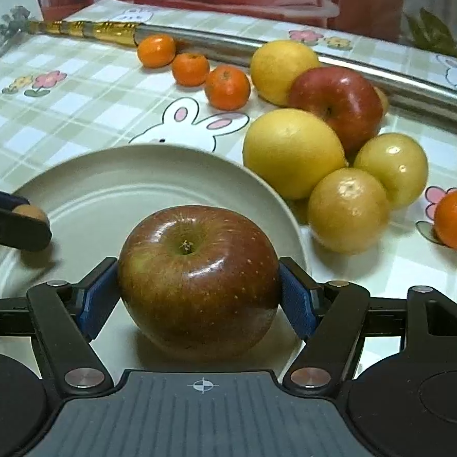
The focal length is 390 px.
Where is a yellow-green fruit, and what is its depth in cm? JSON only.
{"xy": [292, 148], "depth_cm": 21.0}
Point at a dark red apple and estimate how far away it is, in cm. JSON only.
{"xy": [197, 269], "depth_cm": 11.6}
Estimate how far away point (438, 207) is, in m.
0.190
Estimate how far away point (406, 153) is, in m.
0.196
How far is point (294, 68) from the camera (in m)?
0.277
